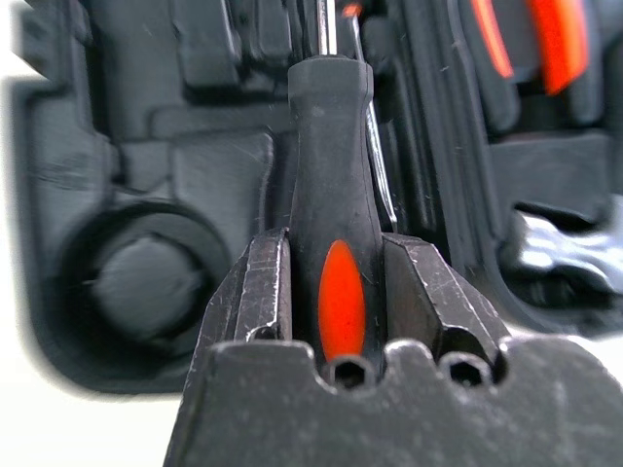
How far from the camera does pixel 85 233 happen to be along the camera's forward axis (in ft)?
0.40

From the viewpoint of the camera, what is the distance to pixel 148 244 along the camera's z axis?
12.4 centimetres

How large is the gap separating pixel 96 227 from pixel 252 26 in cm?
8.9

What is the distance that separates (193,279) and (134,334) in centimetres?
2.3

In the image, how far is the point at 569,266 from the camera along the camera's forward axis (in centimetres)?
13.5

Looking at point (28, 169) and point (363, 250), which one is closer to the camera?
point (363, 250)

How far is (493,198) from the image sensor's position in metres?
0.13

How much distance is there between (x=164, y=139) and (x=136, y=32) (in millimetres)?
50

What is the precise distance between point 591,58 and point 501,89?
0.04 metres

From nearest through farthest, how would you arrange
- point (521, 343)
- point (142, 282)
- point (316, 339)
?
point (521, 343) → point (316, 339) → point (142, 282)

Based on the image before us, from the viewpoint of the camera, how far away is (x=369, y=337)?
0.08 meters

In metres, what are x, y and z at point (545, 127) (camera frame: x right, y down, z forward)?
(0.091, -0.039, 0.148)

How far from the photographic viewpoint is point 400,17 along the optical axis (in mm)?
145

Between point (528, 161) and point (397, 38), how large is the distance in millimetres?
66

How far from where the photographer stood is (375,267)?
86 mm

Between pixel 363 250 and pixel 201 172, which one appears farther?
pixel 201 172

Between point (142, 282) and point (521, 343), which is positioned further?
point (142, 282)

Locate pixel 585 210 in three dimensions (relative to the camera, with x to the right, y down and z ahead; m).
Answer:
(0.100, -0.007, 0.139)

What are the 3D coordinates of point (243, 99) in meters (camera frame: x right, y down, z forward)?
(-0.024, -0.050, 0.147)

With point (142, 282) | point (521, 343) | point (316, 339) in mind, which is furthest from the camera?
point (142, 282)

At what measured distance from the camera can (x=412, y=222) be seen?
13.9 centimetres

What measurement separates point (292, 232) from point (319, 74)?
3.7 cm

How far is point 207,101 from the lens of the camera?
0.15 meters
